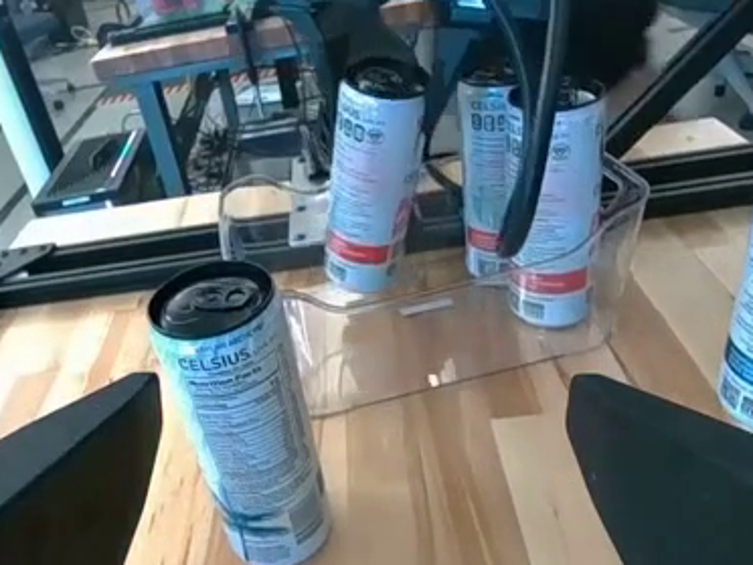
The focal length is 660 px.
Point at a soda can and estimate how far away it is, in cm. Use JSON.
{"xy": [383, 86], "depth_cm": 38.8}
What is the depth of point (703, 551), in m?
0.076
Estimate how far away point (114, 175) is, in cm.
171.1
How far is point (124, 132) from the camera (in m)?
1.979
